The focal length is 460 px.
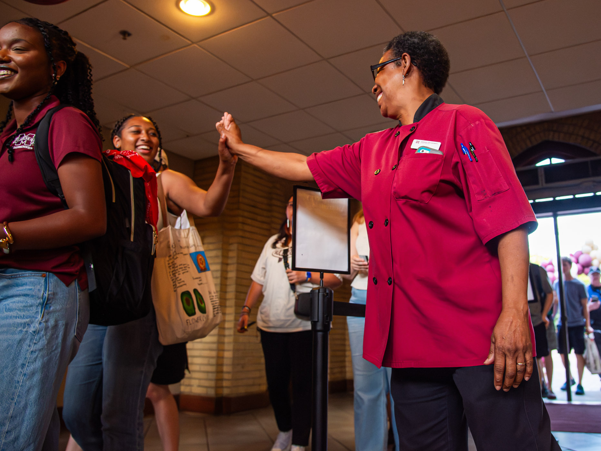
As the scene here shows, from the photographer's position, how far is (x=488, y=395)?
1.11 m

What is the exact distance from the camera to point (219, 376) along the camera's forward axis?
562cm

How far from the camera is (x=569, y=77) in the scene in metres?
4.38

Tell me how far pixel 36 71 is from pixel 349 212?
1.20 m

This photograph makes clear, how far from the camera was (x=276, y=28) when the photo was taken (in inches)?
140

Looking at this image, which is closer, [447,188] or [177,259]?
[447,188]

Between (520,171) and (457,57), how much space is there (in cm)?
300

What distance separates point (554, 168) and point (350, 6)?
169 inches

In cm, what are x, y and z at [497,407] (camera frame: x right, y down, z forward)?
(47, 43, 109)

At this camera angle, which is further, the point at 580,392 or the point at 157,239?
the point at 580,392

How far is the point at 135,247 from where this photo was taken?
4.32 feet

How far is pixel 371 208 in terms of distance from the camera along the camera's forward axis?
137cm

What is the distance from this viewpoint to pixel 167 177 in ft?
6.99

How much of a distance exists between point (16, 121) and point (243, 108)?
150 inches

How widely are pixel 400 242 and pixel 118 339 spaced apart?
111 cm

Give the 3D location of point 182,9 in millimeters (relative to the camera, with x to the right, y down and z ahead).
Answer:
(-865, -1586, 3328)

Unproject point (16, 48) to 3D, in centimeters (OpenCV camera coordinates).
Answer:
(-75, -47, 119)

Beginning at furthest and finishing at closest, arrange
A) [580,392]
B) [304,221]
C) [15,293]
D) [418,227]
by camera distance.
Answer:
[580,392]
[304,221]
[418,227]
[15,293]

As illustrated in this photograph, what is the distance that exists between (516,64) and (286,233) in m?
2.55

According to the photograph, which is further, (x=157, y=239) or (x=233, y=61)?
(x=233, y=61)

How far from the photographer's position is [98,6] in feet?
10.7

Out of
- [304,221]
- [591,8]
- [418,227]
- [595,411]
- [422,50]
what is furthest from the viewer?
[595,411]

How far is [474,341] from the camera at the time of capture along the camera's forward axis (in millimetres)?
1140
